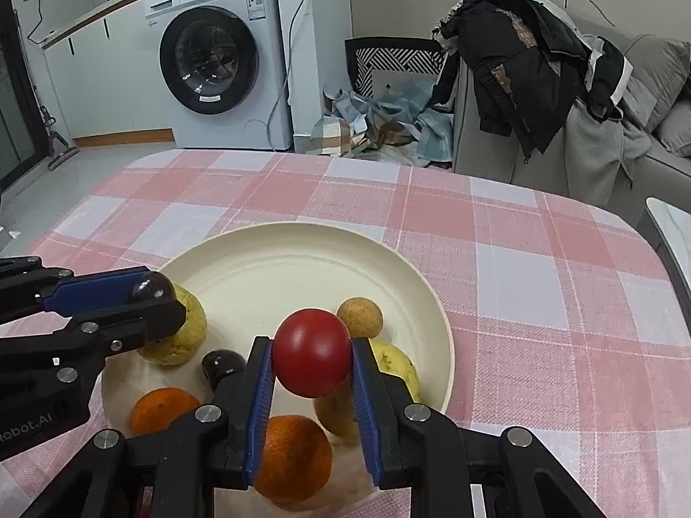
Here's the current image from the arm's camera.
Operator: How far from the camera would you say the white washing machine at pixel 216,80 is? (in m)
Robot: 1.218 m
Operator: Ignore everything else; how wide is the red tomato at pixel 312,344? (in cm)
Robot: 2.6 cm
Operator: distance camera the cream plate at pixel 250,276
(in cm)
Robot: 23.2 cm
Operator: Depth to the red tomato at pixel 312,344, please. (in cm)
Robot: 10.4 cm
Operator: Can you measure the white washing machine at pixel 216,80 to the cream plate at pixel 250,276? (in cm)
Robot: 129.8 cm
